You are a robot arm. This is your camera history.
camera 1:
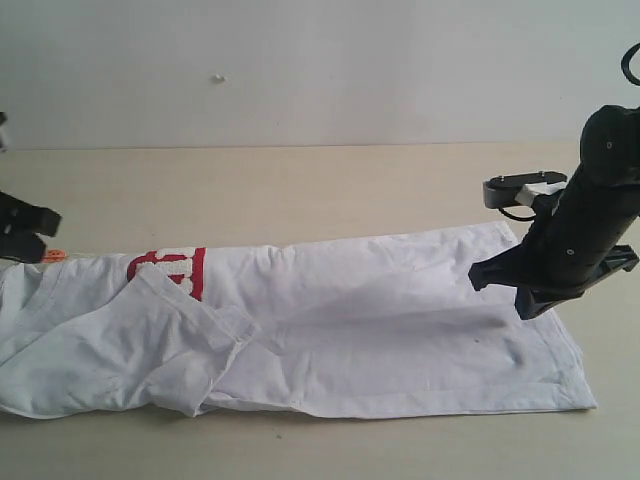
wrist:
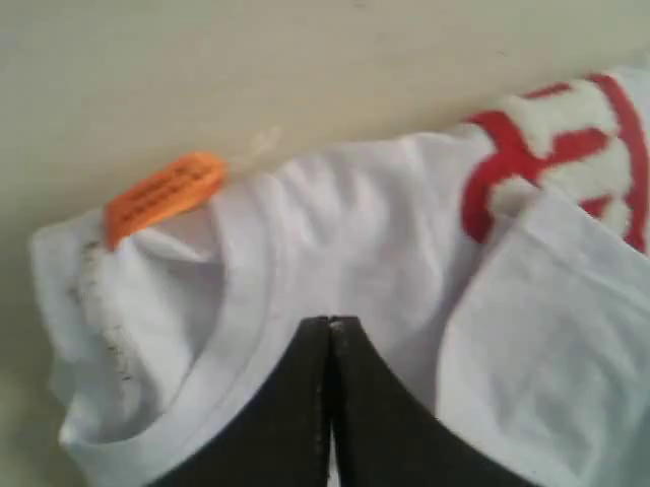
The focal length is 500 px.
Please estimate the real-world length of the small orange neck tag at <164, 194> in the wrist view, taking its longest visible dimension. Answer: 48 mm.
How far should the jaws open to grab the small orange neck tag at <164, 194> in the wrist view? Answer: 17 mm.
